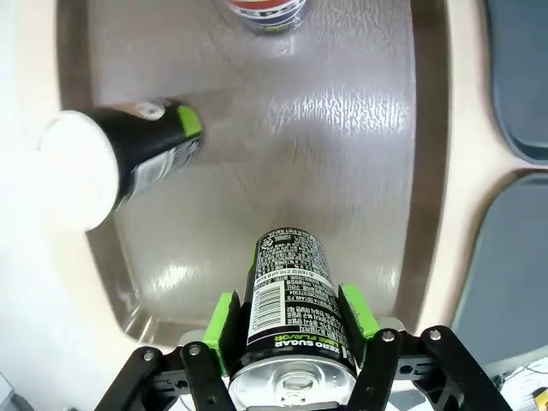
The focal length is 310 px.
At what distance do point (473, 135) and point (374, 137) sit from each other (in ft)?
0.28

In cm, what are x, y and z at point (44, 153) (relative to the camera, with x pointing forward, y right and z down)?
(11.0, -10.2, -2.5)

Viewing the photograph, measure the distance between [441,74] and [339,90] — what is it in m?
0.07

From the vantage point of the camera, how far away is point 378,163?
0.717 ft

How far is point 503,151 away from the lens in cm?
20.6

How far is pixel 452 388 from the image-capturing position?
7.8 cm

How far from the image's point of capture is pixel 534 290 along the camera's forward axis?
0.834ft

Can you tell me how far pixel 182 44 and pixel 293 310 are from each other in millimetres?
190

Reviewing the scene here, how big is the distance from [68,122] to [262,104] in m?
0.13

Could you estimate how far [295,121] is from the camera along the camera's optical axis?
21.1 cm

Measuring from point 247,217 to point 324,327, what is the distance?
142 millimetres

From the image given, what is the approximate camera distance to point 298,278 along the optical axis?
13.8 centimetres

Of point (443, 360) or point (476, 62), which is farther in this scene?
point (476, 62)

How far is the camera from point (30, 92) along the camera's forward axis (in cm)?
21.2

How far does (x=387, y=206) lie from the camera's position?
0.23 metres

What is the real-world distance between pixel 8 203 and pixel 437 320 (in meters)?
0.49

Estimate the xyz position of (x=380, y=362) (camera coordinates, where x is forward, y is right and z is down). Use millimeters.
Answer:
(91, 36, 51)

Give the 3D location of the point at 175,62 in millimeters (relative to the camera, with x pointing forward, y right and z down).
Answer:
(199, -71, -107)

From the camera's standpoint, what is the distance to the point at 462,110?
19.9 cm

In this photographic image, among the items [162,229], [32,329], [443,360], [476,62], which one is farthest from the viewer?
[32,329]

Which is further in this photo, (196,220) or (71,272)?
(71,272)

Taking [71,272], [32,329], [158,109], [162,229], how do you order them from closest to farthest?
[158,109] → [162,229] → [71,272] → [32,329]

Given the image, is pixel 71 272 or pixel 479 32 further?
pixel 71 272
